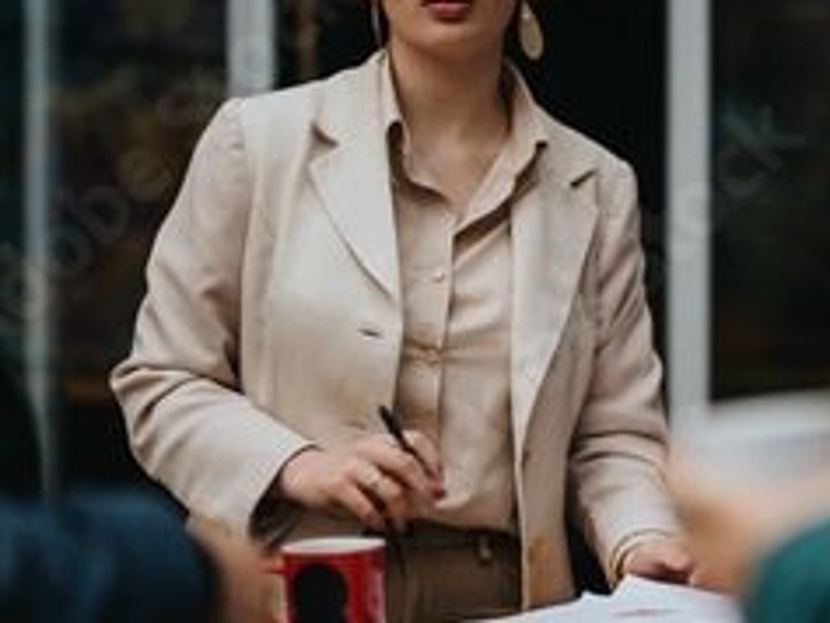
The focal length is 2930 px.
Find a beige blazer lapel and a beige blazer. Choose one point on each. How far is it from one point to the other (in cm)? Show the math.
Beige blazer lapel: pixel (544, 274), depth ≈ 299.7 cm
Beige blazer: pixel (337, 323), depth ≈ 292.2 cm
Difference in the image plane ≈ 20.9 cm
Depth difference = 299.7 − 292.2 = 7.5 cm
Straight-line distance = √(difference in the image plane² + depth difference²) = √(20.9² + 7.5²) = 22.2 cm
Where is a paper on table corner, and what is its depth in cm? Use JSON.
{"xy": [632, 614], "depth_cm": 253.4}
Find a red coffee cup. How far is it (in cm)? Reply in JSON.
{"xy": [334, 596], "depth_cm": 237.8}
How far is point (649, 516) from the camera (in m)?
2.874
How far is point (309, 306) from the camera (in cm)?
292.8
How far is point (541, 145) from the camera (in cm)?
308.2
